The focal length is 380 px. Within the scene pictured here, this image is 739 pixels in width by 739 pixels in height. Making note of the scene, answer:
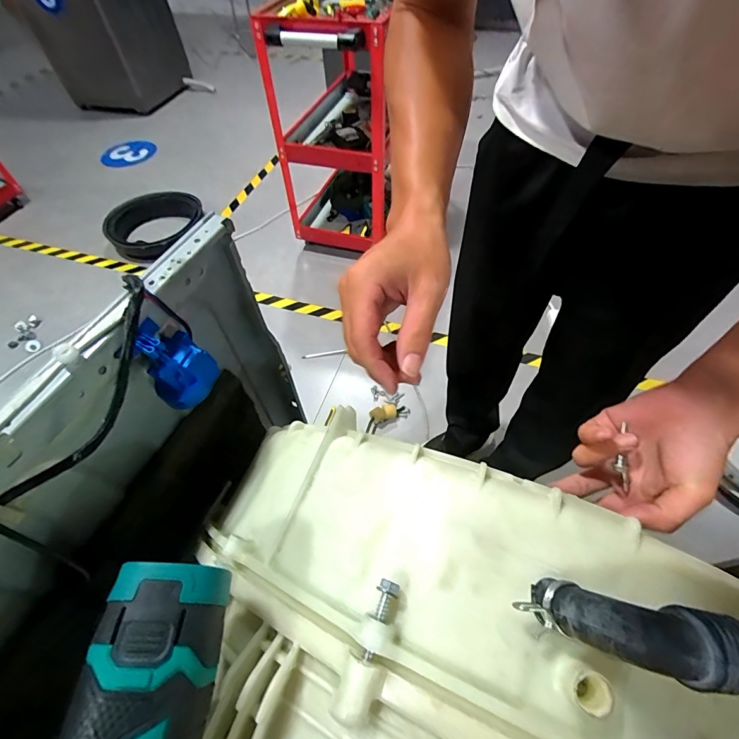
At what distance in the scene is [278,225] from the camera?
1.581m

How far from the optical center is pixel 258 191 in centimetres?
171.9

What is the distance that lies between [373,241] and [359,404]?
22.81 inches

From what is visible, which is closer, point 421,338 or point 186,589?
point 186,589

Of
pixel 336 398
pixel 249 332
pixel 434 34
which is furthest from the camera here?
pixel 336 398

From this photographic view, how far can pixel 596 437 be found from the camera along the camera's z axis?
0.969 ft

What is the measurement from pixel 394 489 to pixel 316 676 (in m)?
0.098

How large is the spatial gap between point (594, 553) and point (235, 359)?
34.6 cm

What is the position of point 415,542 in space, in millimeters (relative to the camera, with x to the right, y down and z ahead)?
(25, 94, 206)

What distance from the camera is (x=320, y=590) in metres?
0.212

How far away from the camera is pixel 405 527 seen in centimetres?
21.2

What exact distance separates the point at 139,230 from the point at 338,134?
964 millimetres

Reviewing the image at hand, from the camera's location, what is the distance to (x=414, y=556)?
0.203 metres

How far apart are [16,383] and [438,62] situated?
1504 mm

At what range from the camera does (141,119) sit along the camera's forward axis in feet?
6.742

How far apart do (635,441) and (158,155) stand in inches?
97.83

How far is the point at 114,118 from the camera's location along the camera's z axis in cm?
206.7

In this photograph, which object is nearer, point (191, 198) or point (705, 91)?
point (705, 91)

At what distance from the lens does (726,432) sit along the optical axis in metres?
0.260

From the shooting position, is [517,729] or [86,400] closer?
[517,729]

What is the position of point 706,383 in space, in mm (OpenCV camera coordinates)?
(245, 10, 276)

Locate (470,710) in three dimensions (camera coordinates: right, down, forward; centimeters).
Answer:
(4.3, 14.7, 16.4)

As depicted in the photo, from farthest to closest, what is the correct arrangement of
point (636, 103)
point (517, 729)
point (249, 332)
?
1. point (249, 332)
2. point (636, 103)
3. point (517, 729)
